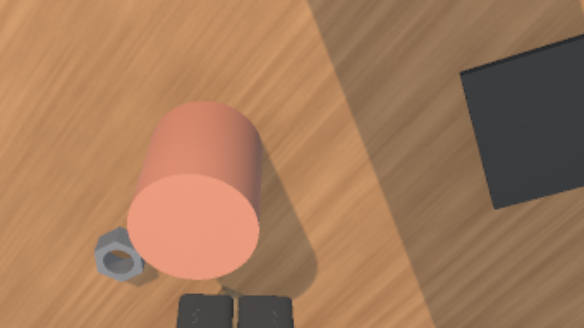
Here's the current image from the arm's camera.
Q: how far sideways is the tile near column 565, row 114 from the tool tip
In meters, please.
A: 0.099 m right
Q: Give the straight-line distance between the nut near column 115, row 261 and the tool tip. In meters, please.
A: 0.143 m
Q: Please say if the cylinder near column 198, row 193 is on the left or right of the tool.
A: left
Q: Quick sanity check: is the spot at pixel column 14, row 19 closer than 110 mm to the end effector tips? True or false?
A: false
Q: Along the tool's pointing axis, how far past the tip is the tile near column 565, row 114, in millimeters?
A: 102 mm
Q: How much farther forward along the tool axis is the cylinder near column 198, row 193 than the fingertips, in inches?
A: 2.6 in
